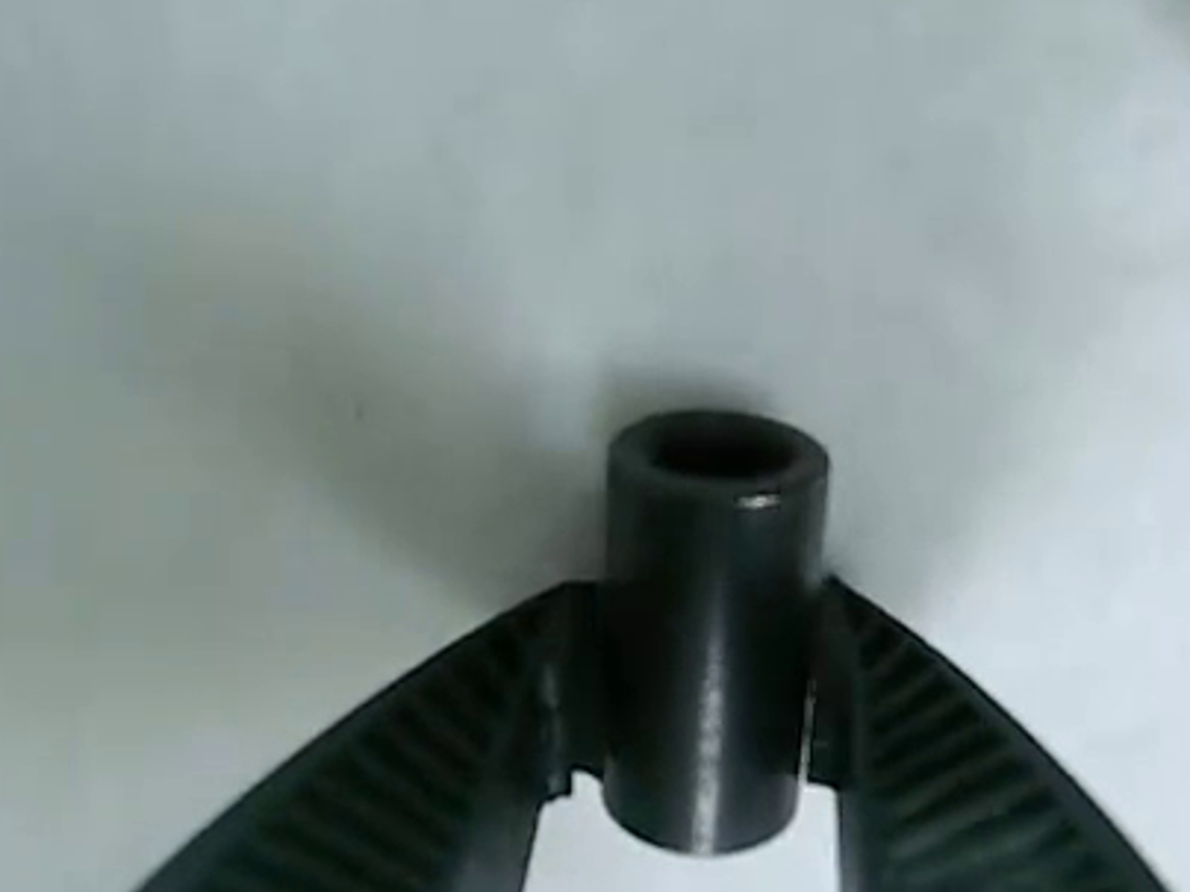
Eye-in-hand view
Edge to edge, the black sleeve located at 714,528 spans 20 millimeters.
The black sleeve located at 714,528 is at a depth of 118 millimeters.
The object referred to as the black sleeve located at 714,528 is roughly 45 millimeters long.
